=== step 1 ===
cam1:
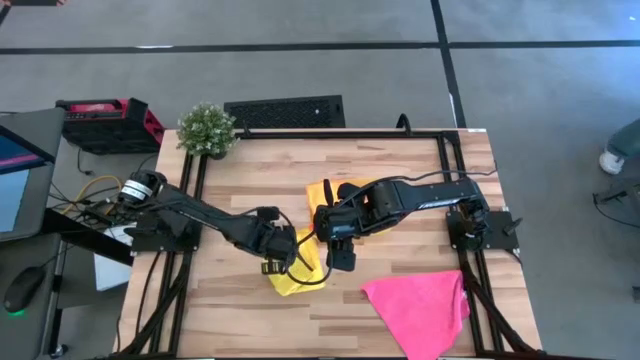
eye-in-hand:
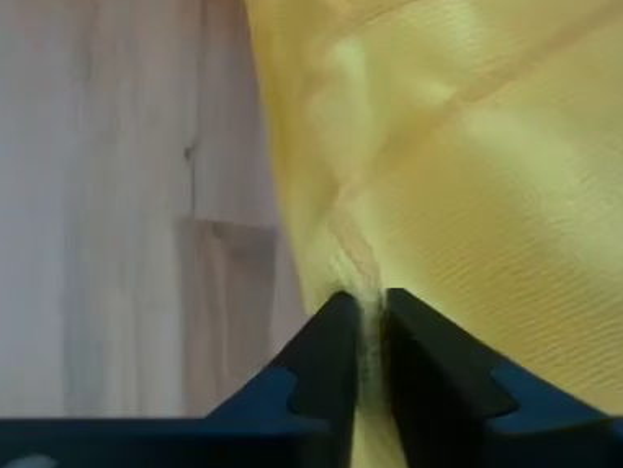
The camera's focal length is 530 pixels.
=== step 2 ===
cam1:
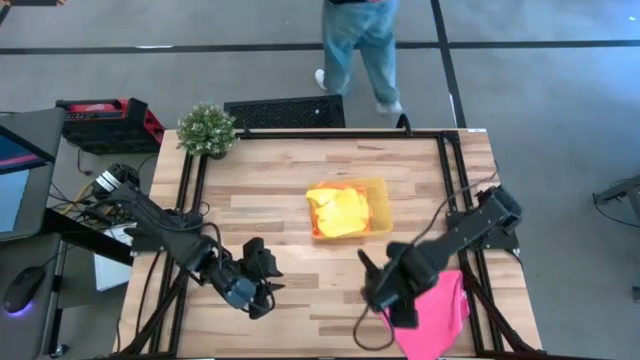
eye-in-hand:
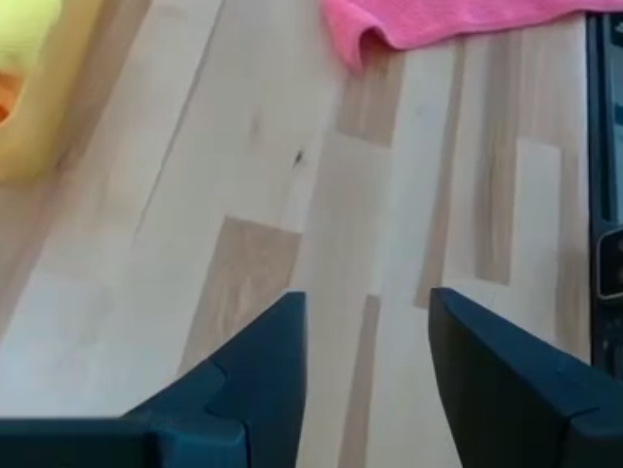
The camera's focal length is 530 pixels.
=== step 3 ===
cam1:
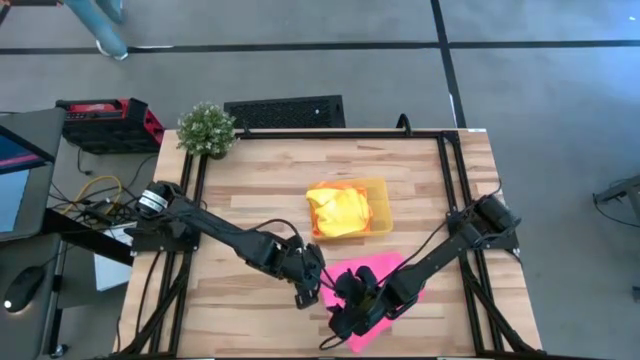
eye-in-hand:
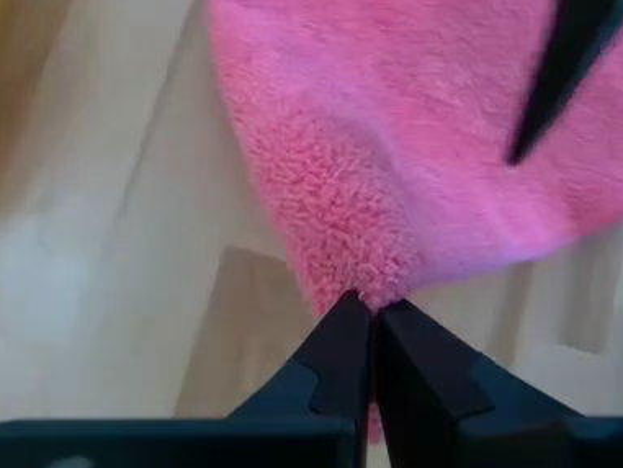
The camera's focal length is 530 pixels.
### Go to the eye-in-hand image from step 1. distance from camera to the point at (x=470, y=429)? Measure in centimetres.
6

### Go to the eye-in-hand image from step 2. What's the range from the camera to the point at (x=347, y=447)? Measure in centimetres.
27

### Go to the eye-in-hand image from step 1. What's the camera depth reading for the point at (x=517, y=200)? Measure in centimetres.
13

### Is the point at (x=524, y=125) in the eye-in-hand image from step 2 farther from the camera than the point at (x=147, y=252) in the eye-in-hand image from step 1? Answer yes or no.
Yes.

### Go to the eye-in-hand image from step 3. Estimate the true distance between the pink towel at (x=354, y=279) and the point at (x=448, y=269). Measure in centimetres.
11

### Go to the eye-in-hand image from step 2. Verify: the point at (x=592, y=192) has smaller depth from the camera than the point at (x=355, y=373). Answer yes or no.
No.

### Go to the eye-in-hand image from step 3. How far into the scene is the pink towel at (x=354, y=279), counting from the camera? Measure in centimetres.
12

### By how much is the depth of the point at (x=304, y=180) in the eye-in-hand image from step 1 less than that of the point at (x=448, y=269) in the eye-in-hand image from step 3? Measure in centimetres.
7

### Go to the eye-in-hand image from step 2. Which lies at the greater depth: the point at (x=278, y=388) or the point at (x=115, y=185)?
point at (x=115, y=185)

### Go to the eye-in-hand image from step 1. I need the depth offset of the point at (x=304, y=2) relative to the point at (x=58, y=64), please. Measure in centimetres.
-5

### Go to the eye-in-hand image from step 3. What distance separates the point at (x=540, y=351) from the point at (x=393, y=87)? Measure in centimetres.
13

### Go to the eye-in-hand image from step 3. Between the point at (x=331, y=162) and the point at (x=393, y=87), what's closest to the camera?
point at (x=331, y=162)

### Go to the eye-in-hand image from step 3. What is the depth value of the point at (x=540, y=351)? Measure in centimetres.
23

